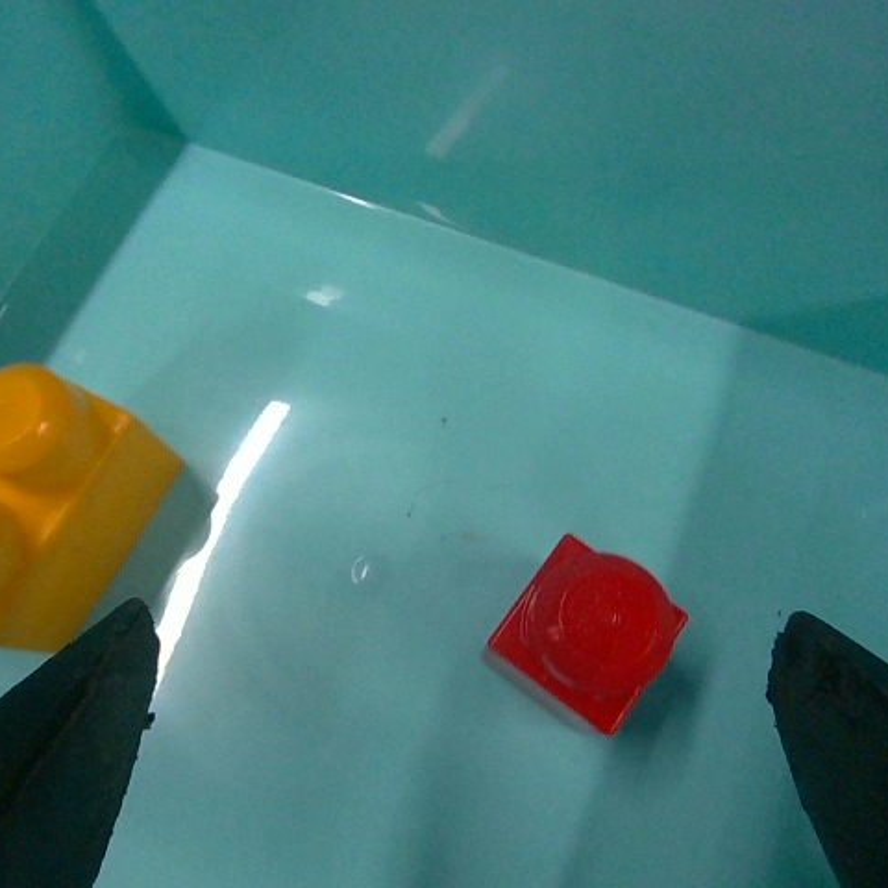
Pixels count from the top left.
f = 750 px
(1) hmm, the orange brick seen at column 19, row 498... left of my hand or right? Format: JSON
Solution: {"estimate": "left"}
(2) Along the gripper's axis, how far is the blue box seen at column 398, row 369 ahead of the jaws (centimeters)? Roughly is fine. Format: JSON
Solution: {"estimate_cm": 13}
(3) By how much should the gripper move forward to bring its tips level with the orange brick seen at column 19, row 498 (centimeters)? Roughly is fine. Format: JSON
Solution: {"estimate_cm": 6}
